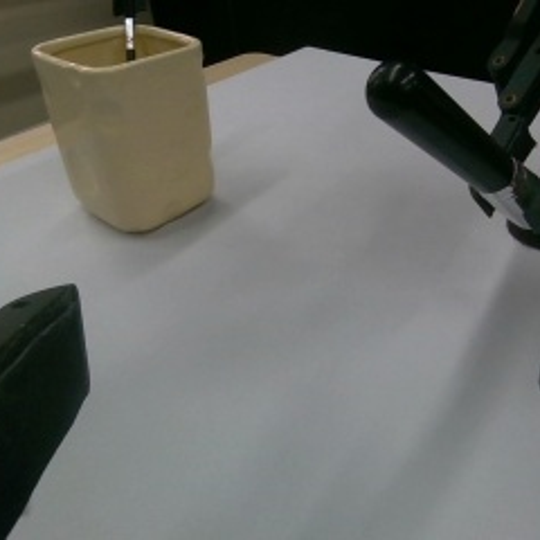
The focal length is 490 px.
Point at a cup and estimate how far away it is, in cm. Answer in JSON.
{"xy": [127, 106], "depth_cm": 26.5}
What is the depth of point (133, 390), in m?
0.228
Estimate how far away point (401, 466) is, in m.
0.196
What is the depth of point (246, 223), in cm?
33.4
